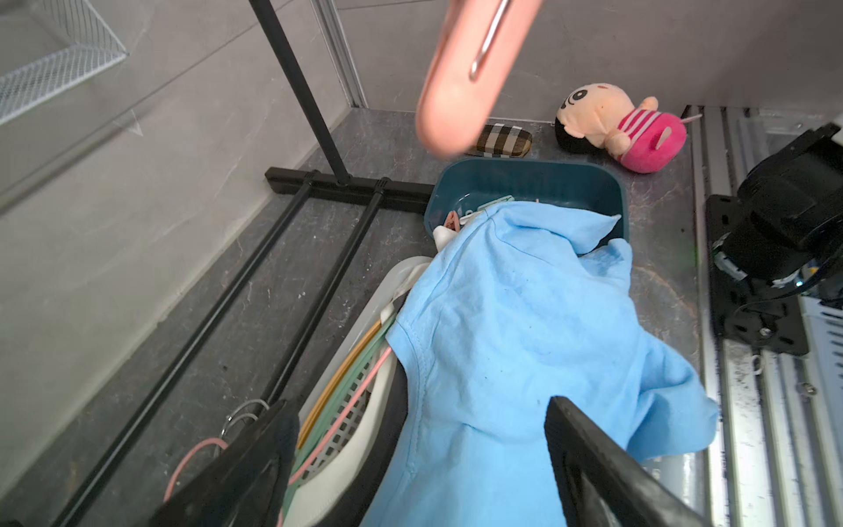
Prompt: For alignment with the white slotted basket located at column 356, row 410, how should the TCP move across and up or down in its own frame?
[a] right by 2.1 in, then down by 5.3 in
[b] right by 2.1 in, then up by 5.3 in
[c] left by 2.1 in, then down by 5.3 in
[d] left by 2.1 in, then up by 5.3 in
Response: c

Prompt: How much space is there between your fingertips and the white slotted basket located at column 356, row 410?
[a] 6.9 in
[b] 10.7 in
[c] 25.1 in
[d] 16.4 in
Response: a

